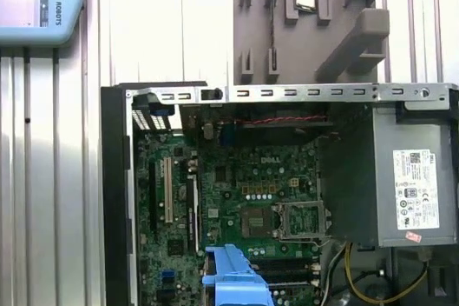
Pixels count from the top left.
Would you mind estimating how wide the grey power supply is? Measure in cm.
Around 14.9 centimetres.
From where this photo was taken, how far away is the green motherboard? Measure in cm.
Around 46.9 centimetres.
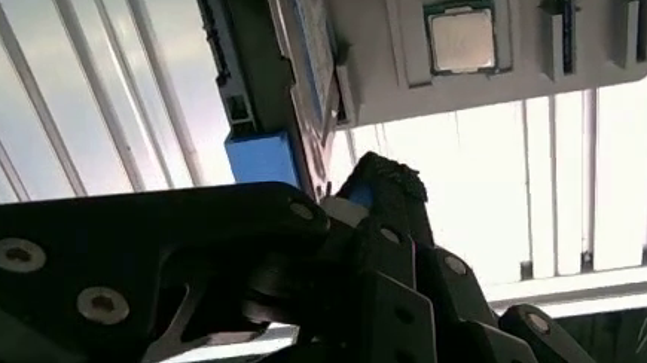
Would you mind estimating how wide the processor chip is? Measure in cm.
Around 3.2 centimetres.
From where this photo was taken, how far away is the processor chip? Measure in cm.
Around 30.6 centimetres.
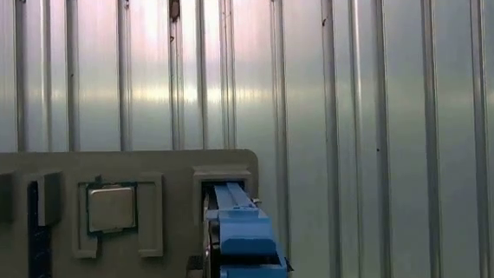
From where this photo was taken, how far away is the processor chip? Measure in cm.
Around 24.7 centimetres.
